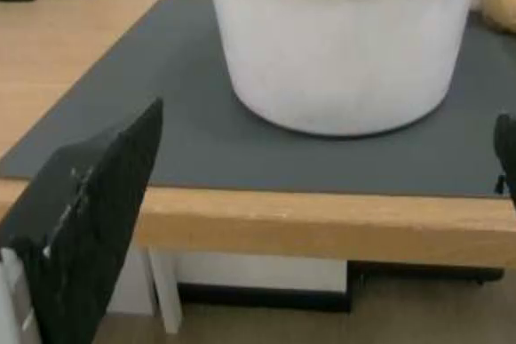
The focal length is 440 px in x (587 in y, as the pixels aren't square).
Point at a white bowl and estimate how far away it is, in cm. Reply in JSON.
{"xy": [343, 2], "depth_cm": 26.8}
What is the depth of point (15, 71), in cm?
44.3
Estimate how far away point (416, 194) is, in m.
0.28
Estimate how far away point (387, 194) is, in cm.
28.7
